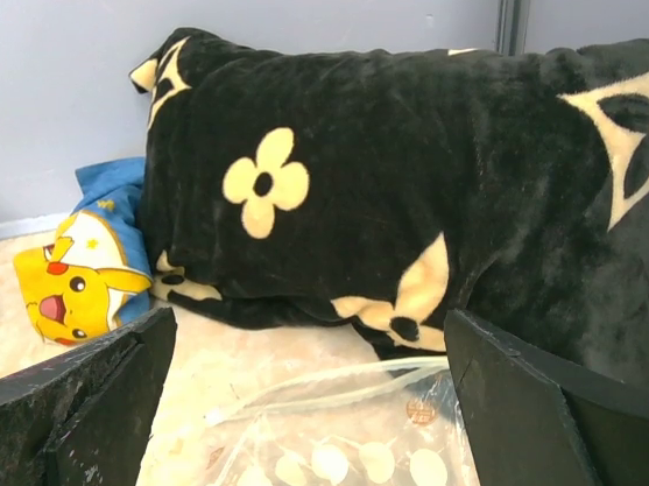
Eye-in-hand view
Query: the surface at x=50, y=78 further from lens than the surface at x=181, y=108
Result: yes
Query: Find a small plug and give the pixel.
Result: I can't spot any small plug.
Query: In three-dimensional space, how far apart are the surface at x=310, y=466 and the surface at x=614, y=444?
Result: 38.9 centimeters
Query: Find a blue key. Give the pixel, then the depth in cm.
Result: I don't see the blue key anywhere in the frame.
